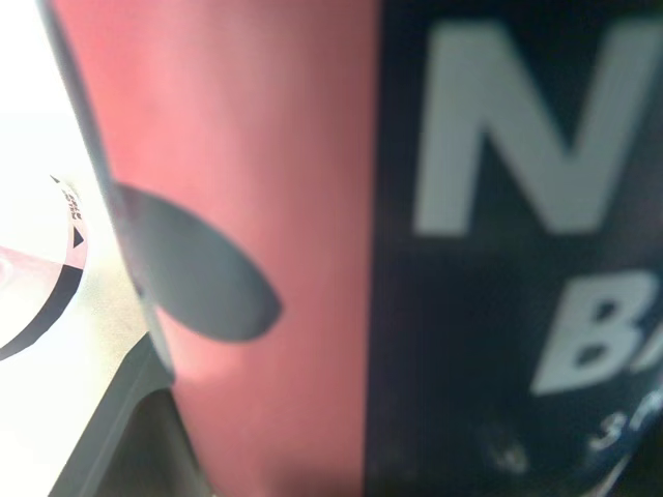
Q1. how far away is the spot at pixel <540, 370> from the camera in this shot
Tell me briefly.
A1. The depth of the spot at pixel <540, 370> is 63 mm.

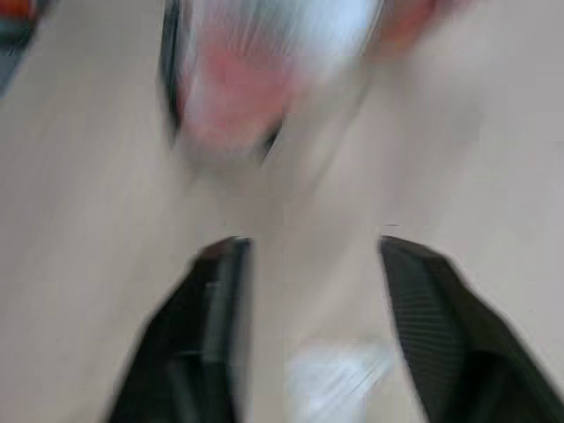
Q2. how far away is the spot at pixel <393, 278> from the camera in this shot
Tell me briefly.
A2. The depth of the spot at pixel <393, 278> is 94 mm.

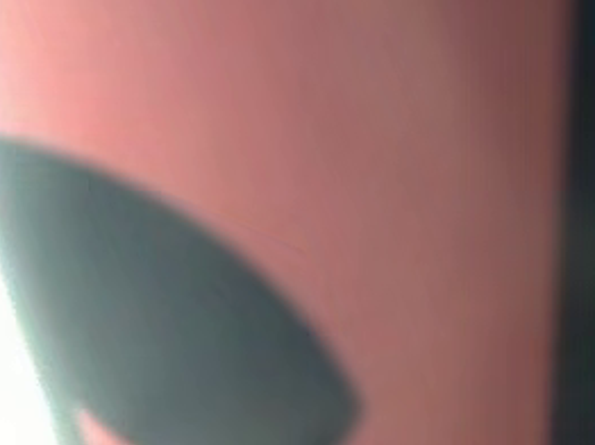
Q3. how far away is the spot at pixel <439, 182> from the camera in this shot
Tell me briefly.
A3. The depth of the spot at pixel <439, 182> is 48 mm.

